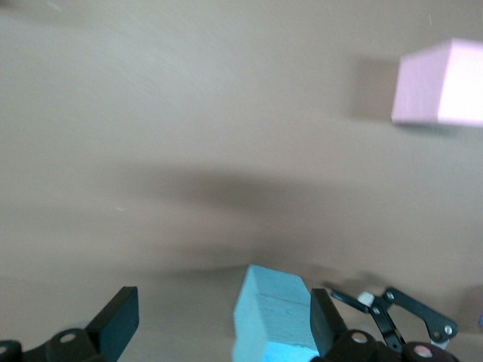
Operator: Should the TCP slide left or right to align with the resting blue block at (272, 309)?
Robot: The resting blue block at (272, 309) lies to the gripper's right.
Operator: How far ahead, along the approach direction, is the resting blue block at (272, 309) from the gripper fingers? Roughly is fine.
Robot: Along the tool axis, the resting blue block at (272, 309) sits beyond the tool tip by 8 centimeters.
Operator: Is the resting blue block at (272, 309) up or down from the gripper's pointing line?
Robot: In gripper coordinates, the vertical direction toward the resting blue block at (272, 309) is down.
